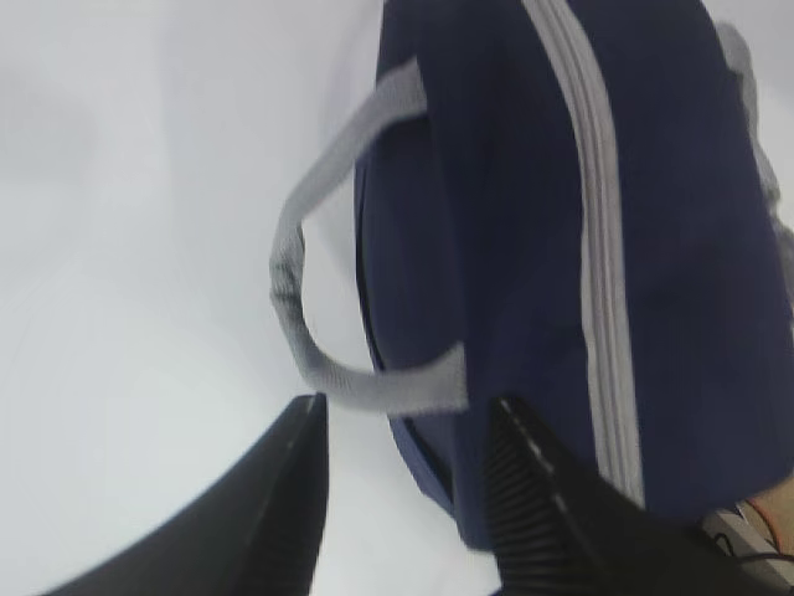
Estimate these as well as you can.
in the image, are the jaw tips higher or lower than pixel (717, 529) higher
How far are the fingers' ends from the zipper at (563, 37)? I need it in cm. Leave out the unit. 13.2
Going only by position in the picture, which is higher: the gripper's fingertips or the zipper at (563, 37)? the zipper at (563, 37)
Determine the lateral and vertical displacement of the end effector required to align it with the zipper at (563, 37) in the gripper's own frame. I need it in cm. 4.6 right, then 7.7 up
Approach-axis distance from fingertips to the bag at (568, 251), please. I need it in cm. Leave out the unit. 7.6
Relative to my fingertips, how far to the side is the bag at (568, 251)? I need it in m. 0.048 right
